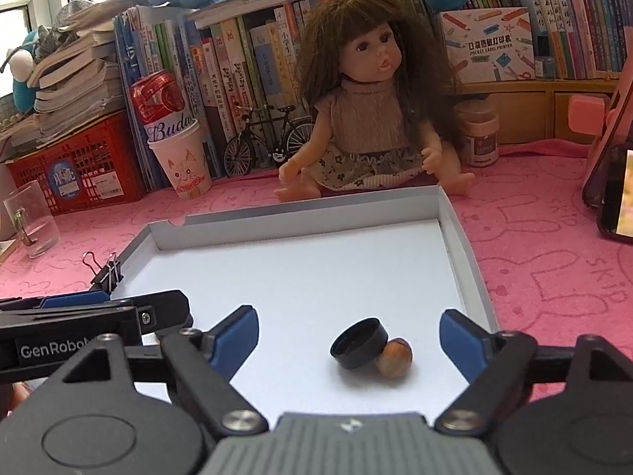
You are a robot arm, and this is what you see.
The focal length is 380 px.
If the black round cap located at (363,341) gets picked up only if it is not closer to the camera than the doll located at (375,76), does the black round cap located at (363,341) get picked up?
No.
In the OpenGL convention, where the camera looks down the negative z axis, which object has a z value nearer to zero, the black round cap located at (363,341) or the doll?
The black round cap.
